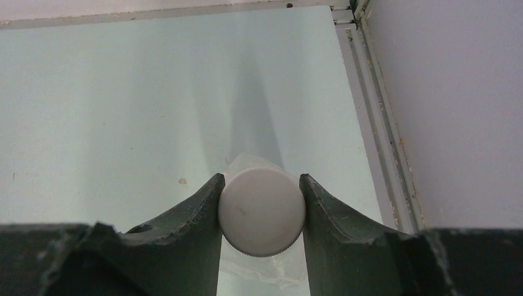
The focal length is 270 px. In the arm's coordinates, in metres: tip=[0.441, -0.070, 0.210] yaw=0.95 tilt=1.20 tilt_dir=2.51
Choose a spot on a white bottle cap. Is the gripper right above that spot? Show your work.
White bottle cap: pixel (261, 213)
Spot straight below the gripper: (262, 180)
Offset right in the picture: about 0.000 m
Offset up in the picture: about -0.020 m
Picture right, in the arm's axes = (cos(yaw), sin(yaw)) = (cos(0.95), sin(0.95)) = (0.582, 0.813)
Picture up, in the arm's axes = (-sin(yaw), cos(yaw)) = (-0.813, 0.582)
Move = offset right * picture right + offset up * picture up = 0.000 * (0.582, 0.813) + (-0.020) * (-0.813, 0.582) = (0.016, -0.012) m
New position = tip + move = (0.441, -0.070) + (0.016, -0.012) = (0.457, -0.082) m
Length of the move = sqrt(0.016^2 + (-0.012)^2) = 0.02000 m
Lined up (within 0.02 m)? 0.02000 >= 0.02, so no
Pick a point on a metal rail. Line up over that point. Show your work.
Metal rail: pixel (376, 123)
Spot straight below the gripper: (262, 180)
Offset right in the picture: about 0.178 m
Offset up in the picture: about 0.134 m
Picture right, in the arm's axes = (cos(yaw), sin(yaw)) = (cos(0.95), sin(0.95)) = (0.582, 0.813)
Picture up, in the arm's axes = (-sin(yaw), cos(yaw)) = (-0.813, 0.582)
Move = offset right * picture right + offset up * picture up = 0.178 * (0.582, 0.813) + 0.134 * (-0.813, 0.582) = (-0.005, 0.223) m
New position = tip + move = (0.441, -0.070) + (-0.005, 0.223) = (0.436, 0.153) m
Length of the move = sqrt((-0.005)^2 + 0.223^2) = 0.223 m
Lined up before the move (within 0.02 m)? 0.223 >= 0.02, so no
